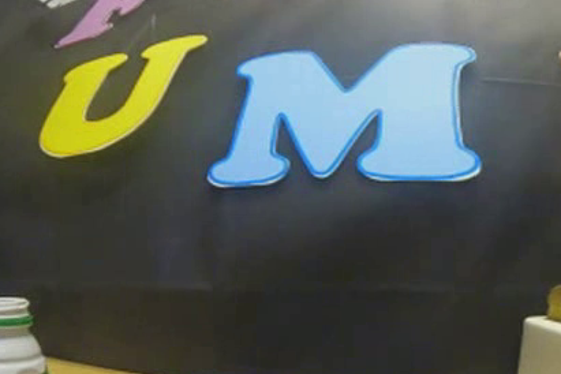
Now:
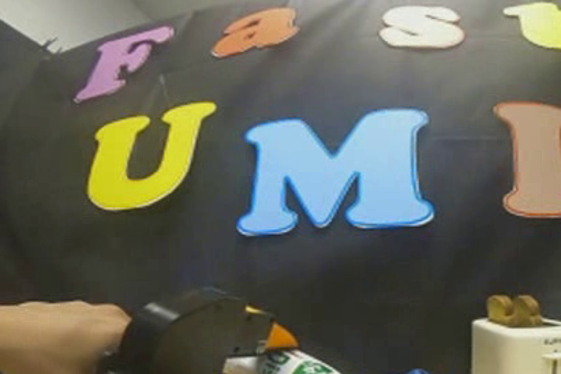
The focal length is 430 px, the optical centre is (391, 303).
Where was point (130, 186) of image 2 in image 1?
[86, 128]
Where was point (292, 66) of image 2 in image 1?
[308, 2]
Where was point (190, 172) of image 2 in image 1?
[159, 109]
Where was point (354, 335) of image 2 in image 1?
[355, 331]
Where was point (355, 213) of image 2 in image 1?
[370, 161]
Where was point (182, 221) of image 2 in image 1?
[140, 171]
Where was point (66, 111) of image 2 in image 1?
[43, 56]
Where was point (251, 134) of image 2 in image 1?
[245, 67]
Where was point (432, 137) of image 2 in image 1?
[479, 76]
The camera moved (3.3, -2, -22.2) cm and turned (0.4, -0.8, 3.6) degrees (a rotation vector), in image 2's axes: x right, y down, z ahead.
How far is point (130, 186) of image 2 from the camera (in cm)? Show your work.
Match in image 1: (86, 128)
Lens distortion: too large to triangulate
Estimated depth ≈ 78.1 cm
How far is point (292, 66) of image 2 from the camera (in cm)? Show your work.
Match in image 1: (308, 2)
Lens distortion: too large to triangulate
Estimated depth ≈ 82.1 cm
